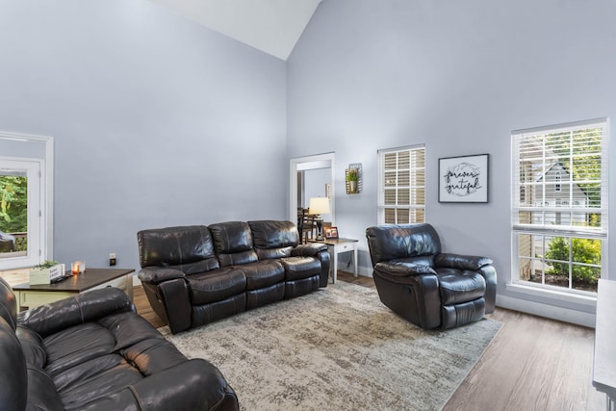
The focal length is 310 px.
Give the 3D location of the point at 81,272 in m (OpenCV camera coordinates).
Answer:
(-2.29, 0.68, 3.11)

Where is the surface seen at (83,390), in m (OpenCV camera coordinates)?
(-1.00, 0.82, 1.36)

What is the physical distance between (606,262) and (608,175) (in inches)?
33.8

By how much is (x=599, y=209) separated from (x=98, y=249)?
5965mm

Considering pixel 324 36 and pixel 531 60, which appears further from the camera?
pixel 324 36

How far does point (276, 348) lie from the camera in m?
2.68

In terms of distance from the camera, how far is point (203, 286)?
3.09 meters

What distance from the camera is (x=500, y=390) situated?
2.11 m

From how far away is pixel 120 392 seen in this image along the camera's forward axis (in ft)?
3.54

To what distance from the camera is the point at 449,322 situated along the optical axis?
2938mm

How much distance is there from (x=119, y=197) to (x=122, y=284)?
182 cm

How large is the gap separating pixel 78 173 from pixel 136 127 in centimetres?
100

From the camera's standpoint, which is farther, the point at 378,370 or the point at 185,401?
the point at 378,370

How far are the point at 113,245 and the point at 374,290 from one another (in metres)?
3.74

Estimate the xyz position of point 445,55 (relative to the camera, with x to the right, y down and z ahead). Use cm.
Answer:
(183, -200, 411)

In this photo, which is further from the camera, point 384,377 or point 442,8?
point 442,8

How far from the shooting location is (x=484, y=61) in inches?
148

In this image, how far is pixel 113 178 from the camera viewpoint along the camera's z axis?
4324 mm

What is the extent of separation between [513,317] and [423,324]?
1.26 metres

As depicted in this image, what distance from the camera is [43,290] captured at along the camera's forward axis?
8.45ft

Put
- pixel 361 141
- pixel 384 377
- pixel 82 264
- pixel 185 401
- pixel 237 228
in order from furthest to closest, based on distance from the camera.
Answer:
1. pixel 361 141
2. pixel 237 228
3. pixel 82 264
4. pixel 384 377
5. pixel 185 401

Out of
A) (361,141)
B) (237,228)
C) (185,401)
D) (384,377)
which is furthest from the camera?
(361,141)

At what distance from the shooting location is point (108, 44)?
4.23m
